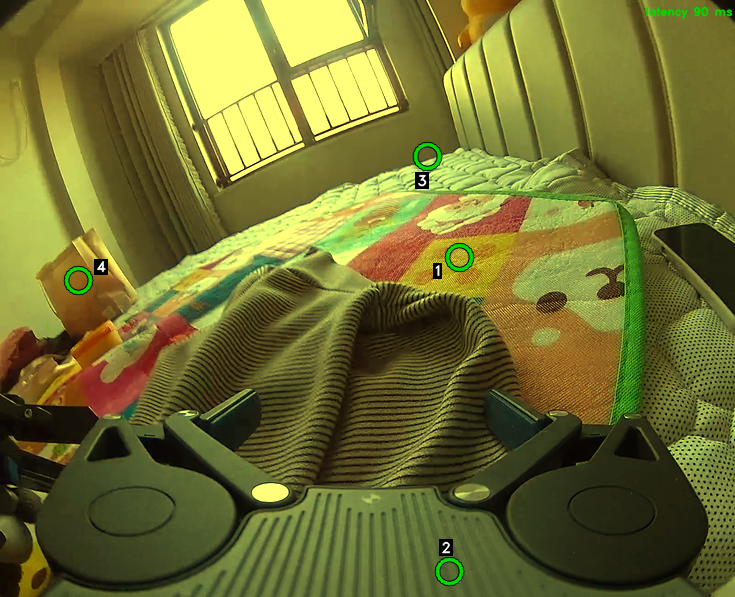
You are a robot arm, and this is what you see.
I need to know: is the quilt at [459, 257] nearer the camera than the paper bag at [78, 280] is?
yes
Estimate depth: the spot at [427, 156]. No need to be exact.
It's roughly 195 centimeters from the lens.
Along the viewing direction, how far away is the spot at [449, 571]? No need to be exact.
I'd estimate 4 centimeters.
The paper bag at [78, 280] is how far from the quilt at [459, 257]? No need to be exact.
Looks like 124 centimeters.
